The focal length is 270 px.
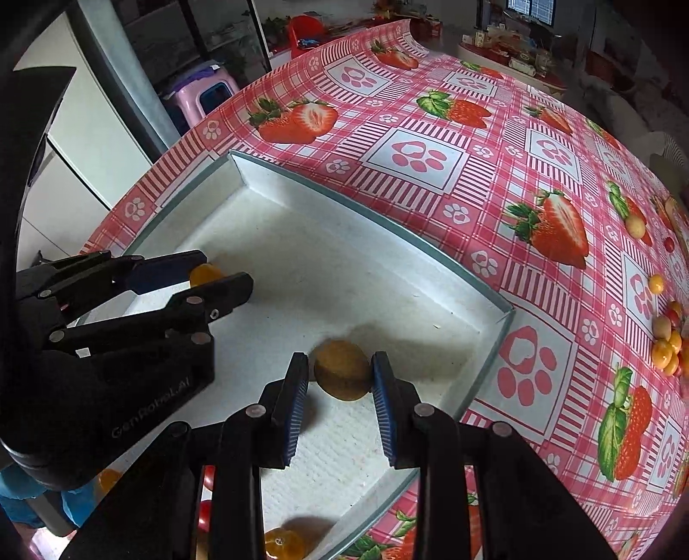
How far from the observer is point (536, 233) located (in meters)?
0.15

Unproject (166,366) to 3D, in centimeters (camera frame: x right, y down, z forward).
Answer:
(-5.0, 2.1, 6.4)

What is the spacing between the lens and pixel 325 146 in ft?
0.68

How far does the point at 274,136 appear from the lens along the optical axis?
0.699ft

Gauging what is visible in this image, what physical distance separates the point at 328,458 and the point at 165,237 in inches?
6.97

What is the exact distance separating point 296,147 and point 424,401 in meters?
0.22

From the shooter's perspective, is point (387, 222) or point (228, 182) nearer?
point (387, 222)

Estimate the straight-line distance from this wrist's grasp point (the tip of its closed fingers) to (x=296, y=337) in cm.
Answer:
2.8

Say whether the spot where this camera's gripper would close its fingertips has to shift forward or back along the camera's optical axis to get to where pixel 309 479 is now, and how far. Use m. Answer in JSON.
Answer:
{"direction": "back", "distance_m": 0.022}

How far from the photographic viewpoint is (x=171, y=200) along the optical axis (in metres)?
0.15

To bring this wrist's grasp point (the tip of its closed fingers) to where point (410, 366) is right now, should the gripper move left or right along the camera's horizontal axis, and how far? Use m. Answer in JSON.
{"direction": "right", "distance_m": 0.035}

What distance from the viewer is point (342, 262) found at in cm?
15.3

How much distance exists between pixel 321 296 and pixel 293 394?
0.07 metres

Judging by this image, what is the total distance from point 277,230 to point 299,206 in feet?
0.07

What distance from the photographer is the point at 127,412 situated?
48 mm

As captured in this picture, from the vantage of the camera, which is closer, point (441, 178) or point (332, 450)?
point (332, 450)

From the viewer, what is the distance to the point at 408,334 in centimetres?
13.2

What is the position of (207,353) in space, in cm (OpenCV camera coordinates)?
(-4.2, 1.9, 7.6)

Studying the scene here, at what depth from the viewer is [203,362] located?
0.07 meters

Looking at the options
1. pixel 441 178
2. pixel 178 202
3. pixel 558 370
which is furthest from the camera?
pixel 441 178

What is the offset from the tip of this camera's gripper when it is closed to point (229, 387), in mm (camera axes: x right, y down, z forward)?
(-60, 14, 0)

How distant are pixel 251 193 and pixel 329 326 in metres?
0.12

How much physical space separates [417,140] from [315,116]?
108 millimetres

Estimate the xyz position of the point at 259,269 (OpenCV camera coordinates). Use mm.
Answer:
(-48, -15, 157)

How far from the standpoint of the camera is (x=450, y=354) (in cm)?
12.5

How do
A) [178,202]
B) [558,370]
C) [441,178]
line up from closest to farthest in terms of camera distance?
[558,370]
[178,202]
[441,178]
